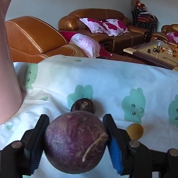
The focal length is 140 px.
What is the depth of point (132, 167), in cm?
6.0
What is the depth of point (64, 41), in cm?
108.9
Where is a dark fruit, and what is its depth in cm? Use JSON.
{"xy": [83, 105], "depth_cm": 21.9}
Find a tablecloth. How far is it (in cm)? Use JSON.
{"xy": [148, 86], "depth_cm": 22.9}
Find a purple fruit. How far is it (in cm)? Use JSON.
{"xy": [75, 142], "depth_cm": 8.0}
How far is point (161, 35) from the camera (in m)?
2.80
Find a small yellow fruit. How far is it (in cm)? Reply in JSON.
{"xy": [134, 131], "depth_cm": 17.5}
